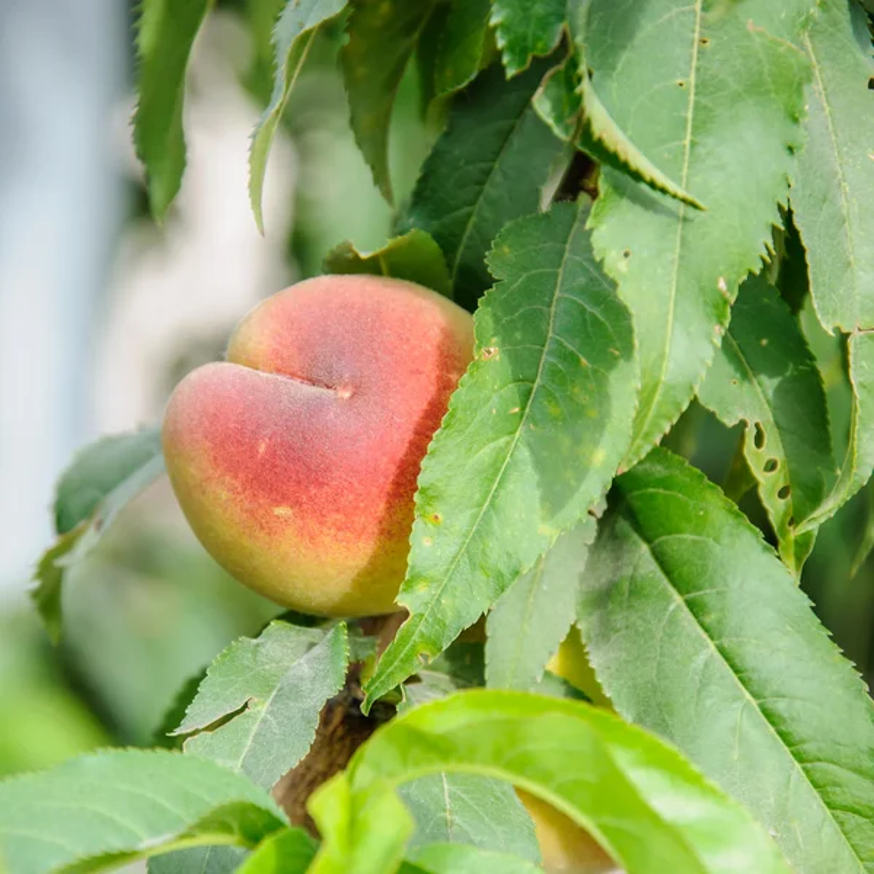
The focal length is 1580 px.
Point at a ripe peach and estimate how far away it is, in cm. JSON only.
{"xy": [318, 439], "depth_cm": 31.9}
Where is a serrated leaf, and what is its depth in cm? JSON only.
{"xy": [516, 434], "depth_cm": 29.6}
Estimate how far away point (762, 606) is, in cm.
31.9
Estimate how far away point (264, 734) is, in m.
0.31
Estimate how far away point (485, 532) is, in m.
0.29
